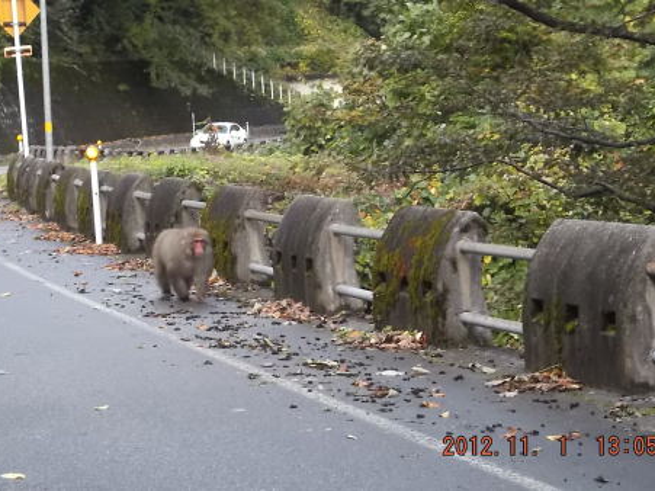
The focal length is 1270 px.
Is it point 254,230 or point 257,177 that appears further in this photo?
point 257,177

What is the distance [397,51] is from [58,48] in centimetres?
5358

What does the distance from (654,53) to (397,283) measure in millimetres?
2712

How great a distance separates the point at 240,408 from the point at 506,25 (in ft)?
13.2

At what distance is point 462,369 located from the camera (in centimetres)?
898

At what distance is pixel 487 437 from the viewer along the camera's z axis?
6.95m

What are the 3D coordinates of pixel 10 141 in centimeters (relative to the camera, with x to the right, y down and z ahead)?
(-1400, -459, 5597)

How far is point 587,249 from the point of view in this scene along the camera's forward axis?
8.15 meters

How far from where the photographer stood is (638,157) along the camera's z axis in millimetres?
10180

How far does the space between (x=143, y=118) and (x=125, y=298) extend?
2005 inches

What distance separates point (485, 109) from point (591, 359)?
3422mm

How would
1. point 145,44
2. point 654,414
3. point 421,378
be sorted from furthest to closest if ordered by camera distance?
point 145,44
point 421,378
point 654,414

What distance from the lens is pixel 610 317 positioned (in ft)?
25.8

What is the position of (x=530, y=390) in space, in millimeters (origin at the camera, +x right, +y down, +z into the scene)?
(1293, 919, 8123)

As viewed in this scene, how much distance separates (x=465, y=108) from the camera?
10.9 m

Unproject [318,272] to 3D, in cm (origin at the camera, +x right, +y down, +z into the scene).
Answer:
(-8, 25, 1168)

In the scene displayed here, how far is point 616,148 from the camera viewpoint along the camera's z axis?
10553 mm

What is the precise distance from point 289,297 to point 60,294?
281cm

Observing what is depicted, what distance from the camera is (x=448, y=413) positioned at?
24.9 feet

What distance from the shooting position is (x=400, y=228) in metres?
10.4

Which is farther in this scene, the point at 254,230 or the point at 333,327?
the point at 254,230

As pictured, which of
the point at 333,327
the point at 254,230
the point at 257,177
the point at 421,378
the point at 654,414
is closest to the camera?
the point at 654,414

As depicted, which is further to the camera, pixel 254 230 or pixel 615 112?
pixel 254 230
